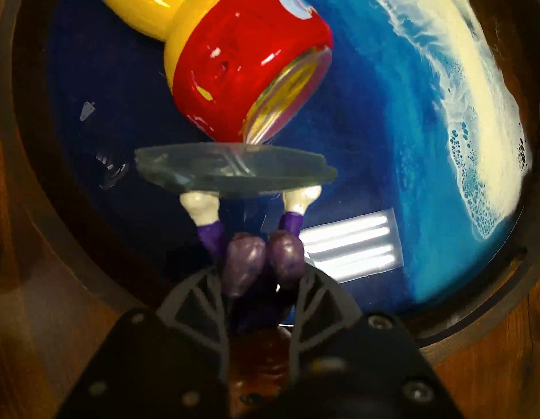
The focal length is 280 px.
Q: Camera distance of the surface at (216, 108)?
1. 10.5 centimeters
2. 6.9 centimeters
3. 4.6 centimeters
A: 1. 10.5 centimeters
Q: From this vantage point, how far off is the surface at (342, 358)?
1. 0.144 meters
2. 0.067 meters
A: 2. 0.067 meters
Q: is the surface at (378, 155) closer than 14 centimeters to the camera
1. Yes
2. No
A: 2. No
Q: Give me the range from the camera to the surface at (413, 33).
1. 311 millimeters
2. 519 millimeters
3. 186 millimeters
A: 3. 186 millimeters
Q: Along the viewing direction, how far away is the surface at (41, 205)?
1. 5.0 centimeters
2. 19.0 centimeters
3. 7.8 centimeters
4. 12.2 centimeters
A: 4. 12.2 centimeters
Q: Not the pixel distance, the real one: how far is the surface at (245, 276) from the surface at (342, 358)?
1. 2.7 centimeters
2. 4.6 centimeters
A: 2. 4.6 centimeters
